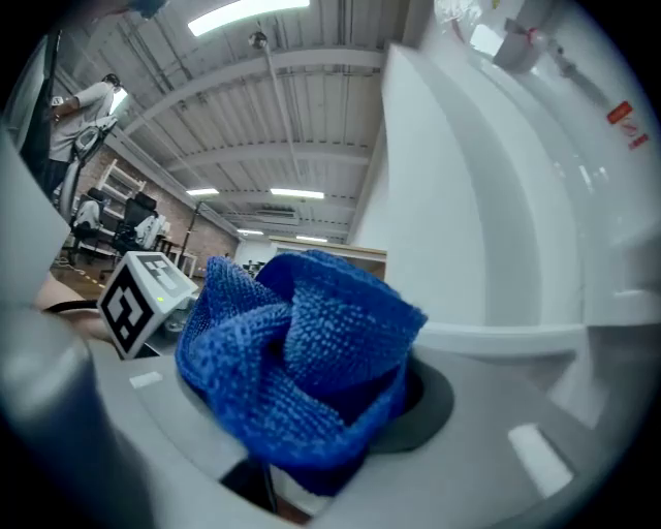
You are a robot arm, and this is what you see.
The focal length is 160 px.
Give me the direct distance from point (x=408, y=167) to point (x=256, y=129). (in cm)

292 cm

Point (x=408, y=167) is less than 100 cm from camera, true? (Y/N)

Y

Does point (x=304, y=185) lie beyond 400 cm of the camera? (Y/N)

N

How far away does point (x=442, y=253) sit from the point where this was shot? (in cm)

32 cm

